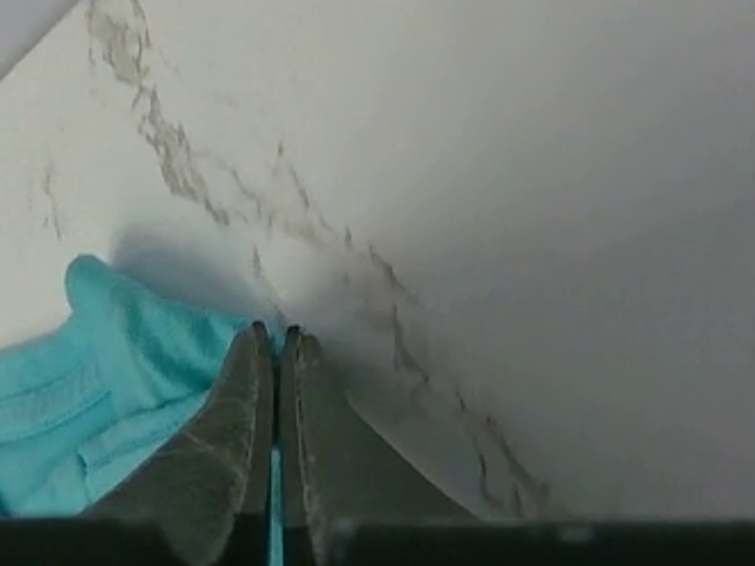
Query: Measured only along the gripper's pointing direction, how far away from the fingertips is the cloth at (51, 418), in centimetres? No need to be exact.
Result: 2 cm
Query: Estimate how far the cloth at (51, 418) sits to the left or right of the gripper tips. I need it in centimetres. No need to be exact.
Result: 5 cm left
